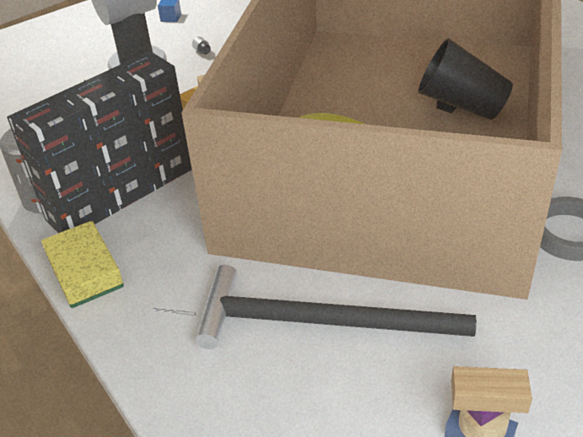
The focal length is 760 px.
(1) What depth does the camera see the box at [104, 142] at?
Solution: About 983 millimeters
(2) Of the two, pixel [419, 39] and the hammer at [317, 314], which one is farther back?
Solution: Pixel [419, 39]
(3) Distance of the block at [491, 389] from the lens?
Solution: About 696 millimeters
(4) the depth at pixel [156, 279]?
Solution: About 956 millimeters
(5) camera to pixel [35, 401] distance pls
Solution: About 1898 millimeters
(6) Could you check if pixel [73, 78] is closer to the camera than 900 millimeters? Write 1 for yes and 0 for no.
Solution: 0
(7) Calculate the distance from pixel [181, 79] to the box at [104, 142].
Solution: About 357 millimeters
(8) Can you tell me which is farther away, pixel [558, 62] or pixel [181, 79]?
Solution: Pixel [181, 79]
